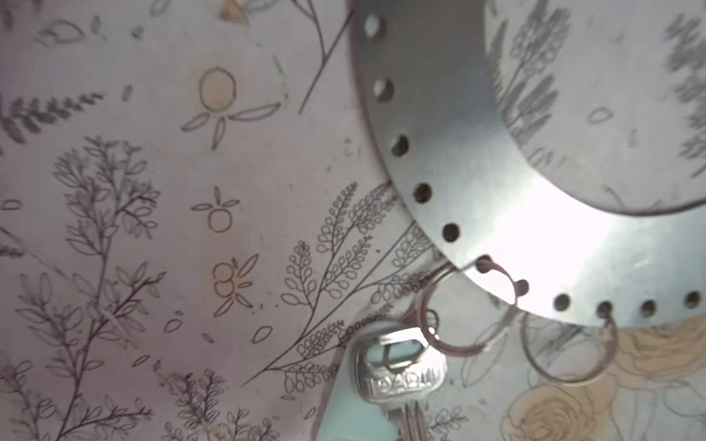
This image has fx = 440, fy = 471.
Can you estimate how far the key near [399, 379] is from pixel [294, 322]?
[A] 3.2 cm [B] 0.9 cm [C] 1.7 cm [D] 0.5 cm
[A] 3.2 cm
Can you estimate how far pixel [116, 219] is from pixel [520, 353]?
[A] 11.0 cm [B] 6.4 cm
[A] 11.0 cm
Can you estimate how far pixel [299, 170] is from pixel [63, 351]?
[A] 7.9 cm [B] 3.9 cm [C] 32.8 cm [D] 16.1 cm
[A] 7.9 cm
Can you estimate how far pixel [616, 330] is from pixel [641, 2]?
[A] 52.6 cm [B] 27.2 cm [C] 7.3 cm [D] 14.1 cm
[C] 7.3 cm
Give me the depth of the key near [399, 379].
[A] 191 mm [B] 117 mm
[B] 117 mm
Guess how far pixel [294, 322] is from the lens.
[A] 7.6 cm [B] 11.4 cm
[B] 11.4 cm
